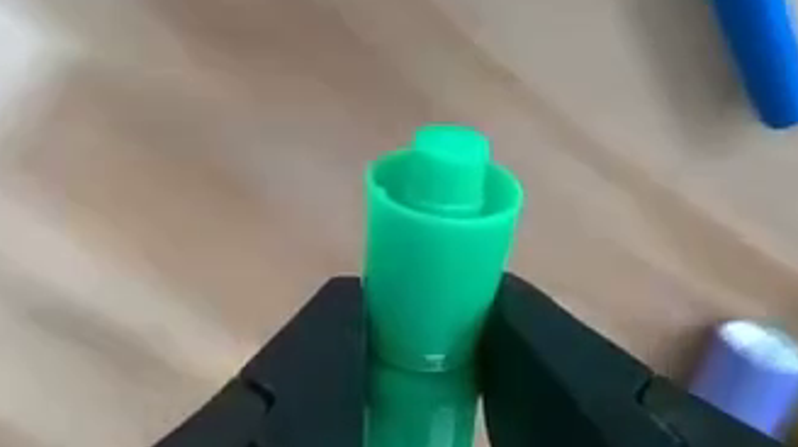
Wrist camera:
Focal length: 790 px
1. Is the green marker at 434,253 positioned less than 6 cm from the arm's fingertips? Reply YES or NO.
YES
